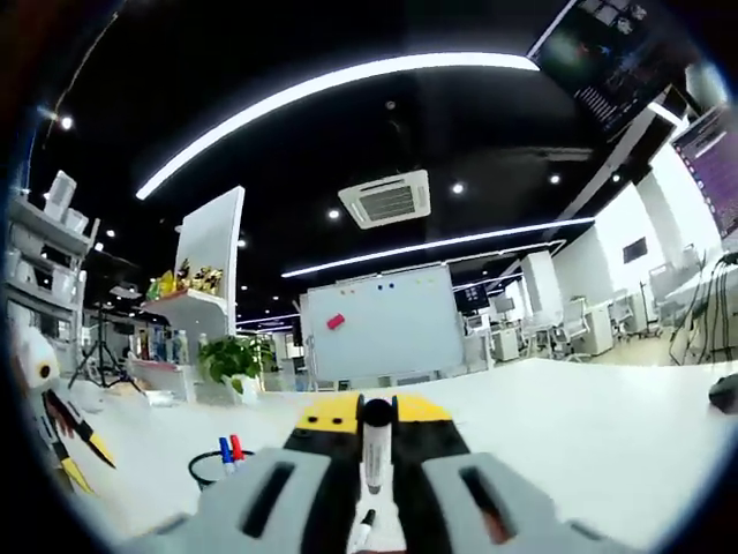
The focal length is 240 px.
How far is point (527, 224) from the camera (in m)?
4.156
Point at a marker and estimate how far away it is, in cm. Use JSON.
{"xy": [226, 456], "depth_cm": 16.3}
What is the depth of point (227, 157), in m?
1.996
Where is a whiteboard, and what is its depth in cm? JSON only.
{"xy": [400, 329], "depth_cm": 136.2}
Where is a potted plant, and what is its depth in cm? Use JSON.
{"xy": [234, 360], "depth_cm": 79.4}
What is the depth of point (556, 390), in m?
0.433
